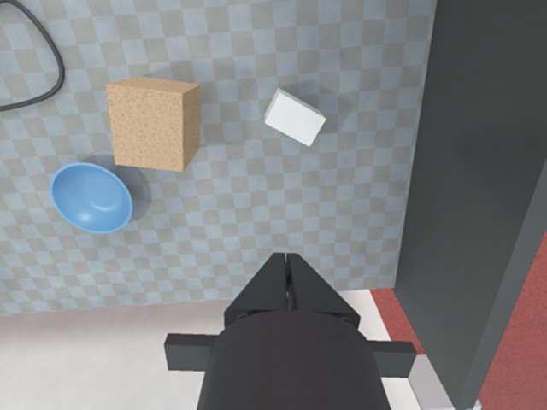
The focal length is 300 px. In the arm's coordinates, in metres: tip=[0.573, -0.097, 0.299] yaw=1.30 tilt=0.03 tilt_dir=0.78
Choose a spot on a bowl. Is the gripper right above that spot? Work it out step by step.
Bowl: pixel (91, 197)
Going straight down, the gripper lands at: (274, 142)
Gap right in the image ≈ -0.245 m
Gap up in the image ≈ -0.083 m
Image right, in the arm's axes = (cos(yaw), sin(yaw)) = (cos(1.30), sin(1.30)) = (0.267, 0.964)
Image up, in the arm's axes = (-sin(yaw), cos(yaw)) = (-0.964, 0.267)
Move = gap right × image right + gap up × image up = -0.245 × (0.267, 0.964) + (-0.083) × (-0.964, 0.267) = (0.015, -0.258) m
Goal = tip + move = (0.573, -0.097) + (0.015, -0.258) = (0.588, -0.355) m
Distance to move = √(0.015² + (-0.258)²) = 0.258 m
Lined up (within 0.02 m)? 0.258 ≥ 0.02, so no
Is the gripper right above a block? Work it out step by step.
Block: pixel (294, 117)
Going straight down, the gripper lands at: (274, 142)
Gap right in the image ≈ 0.019 m
Gap up in the image ≈ 0.041 m
Image right, in the arm's axes = (cos(yaw), sin(yaw)) = (cos(1.30), sin(1.30)) = (0.267, 0.964)
Image up, in the arm's axes = (-sin(yaw), cos(yaw)) = (-0.964, 0.267)
Move = gap right × image right + gap up × image up = 0.019 × (0.267, 0.964) + 0.041 × (-0.964, 0.267) = (-0.034, 0.029) m
Goal = tip + move = (0.573, -0.097) + (-0.034, 0.029) = (0.539, -0.068) m
Distance to move = √((-0.034)² + 0.029²) = 0.045 m
Lined up (within 0.02 m)? 0.045 ≥ 0.02, so no
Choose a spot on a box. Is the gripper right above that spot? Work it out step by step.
Box: pixel (154, 122)
Going straight down, the gripper lands at: (274, 142)
Gap right in the image ≈ -0.116 m
Gap up in the image ≈ 0.038 m
Image right, in the arm's axes = (cos(yaw), sin(yaw)) = (cos(1.30), sin(1.30)) = (0.267, 0.964)
Image up, in the arm's axes = (-sin(yaw), cos(yaw)) = (-0.964, 0.267)
Move = gap right × image right + gap up × image up = -0.116 × (0.267, 0.964) + 0.038 × (-0.964, 0.267) = (-0.068, -0.102) m
Goal = tip + move = (0.573, -0.097) + (-0.068, -0.102) = (0.505, -0.199) m
Distance to move = √((-0.068)² + (-0.102)²) = 0.123 m
Lined up (within 0.02 m)? 0.123 ≥ 0.02, so no
